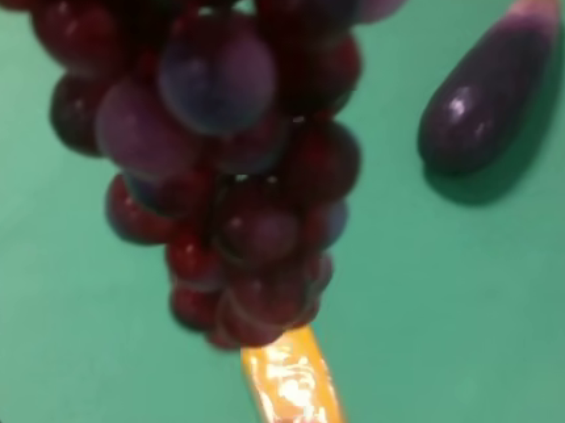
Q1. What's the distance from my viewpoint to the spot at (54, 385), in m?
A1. 0.334 m

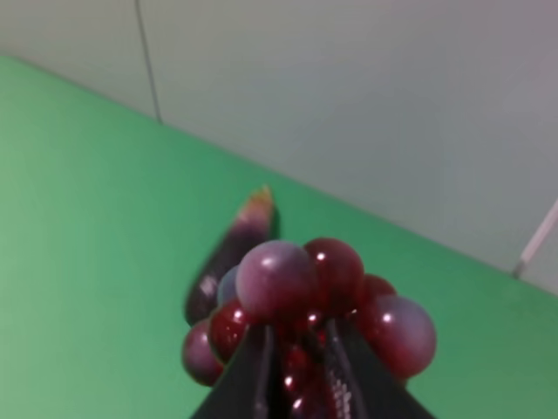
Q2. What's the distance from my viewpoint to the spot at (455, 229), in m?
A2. 0.477 m

